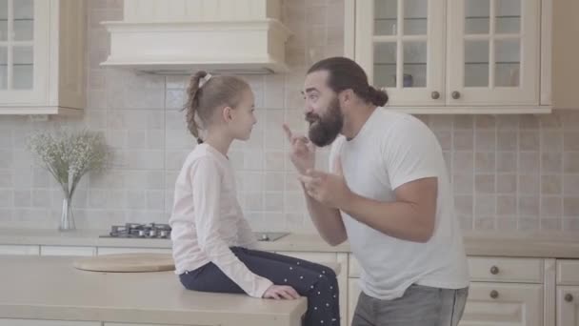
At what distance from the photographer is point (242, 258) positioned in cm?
211

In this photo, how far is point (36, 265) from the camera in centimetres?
248

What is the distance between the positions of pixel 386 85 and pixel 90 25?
1.60 m

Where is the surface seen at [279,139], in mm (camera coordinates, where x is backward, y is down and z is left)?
(-4164, -116, 50)

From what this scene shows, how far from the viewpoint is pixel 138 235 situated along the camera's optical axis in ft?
12.5

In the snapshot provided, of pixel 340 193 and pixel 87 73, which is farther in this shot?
pixel 87 73

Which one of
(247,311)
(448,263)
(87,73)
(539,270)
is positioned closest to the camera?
(247,311)

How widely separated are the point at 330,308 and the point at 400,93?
5.95ft

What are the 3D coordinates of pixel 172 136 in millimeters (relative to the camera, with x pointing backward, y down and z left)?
(-4254, -133, 594)

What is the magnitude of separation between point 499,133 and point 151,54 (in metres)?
1.69

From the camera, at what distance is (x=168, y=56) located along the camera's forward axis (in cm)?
383

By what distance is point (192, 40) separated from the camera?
3805mm

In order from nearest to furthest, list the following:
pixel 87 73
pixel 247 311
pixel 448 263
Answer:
pixel 247 311
pixel 448 263
pixel 87 73

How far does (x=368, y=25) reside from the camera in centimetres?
373

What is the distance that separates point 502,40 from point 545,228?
3.10 ft

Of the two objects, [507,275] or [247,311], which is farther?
[507,275]

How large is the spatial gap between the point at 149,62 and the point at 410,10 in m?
1.21

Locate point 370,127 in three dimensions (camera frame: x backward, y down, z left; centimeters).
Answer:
(-226, -10, -22)

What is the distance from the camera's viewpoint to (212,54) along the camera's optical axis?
3.78 meters

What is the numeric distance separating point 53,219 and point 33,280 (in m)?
2.22

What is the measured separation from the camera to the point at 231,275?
2020 millimetres

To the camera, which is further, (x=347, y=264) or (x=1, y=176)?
(x=1, y=176)

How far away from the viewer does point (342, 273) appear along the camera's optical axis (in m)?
3.57
